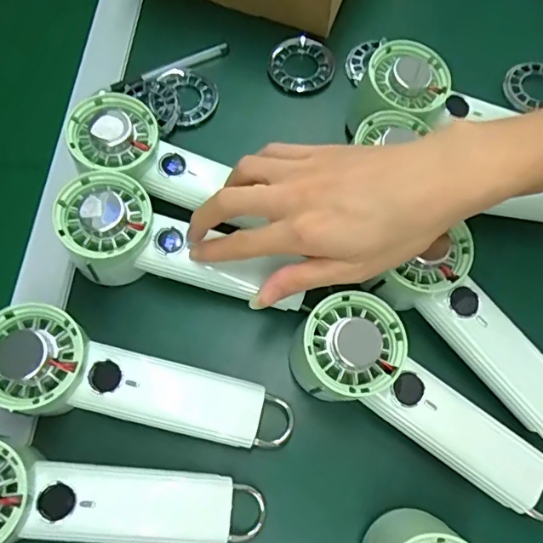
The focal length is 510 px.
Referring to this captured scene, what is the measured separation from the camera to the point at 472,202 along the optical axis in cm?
28.6

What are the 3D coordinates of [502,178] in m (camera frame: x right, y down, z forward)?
(0.127, -0.051, 0.281)

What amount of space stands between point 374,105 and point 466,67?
310 mm

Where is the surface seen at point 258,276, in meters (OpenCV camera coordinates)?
(-0.009, 0.003, 0.365)

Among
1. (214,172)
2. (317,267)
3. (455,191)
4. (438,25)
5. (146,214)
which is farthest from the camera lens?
(438,25)

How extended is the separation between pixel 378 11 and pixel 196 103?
10.01 inches

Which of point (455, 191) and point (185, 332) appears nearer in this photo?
point (455, 191)

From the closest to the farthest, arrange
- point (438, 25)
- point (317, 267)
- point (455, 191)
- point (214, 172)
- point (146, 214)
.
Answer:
1. point (455, 191)
2. point (317, 267)
3. point (146, 214)
4. point (214, 172)
5. point (438, 25)

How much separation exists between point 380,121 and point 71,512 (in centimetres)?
32.4

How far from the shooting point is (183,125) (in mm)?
436

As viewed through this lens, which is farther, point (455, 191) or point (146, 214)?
point (146, 214)

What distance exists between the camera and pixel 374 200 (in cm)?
28.7

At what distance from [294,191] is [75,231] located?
152 millimetres

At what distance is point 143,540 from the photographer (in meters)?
0.30

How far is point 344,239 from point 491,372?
144 millimetres

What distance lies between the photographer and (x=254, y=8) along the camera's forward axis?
1.539 ft

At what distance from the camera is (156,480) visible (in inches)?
12.40

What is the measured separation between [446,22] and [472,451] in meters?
0.48

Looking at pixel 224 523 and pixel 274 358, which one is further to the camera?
pixel 274 358

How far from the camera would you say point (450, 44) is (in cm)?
60.3

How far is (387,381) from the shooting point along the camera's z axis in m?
0.31

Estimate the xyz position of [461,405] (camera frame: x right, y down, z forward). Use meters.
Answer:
(0.122, 0.086, 0.328)

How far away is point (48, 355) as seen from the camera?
30.7 centimetres
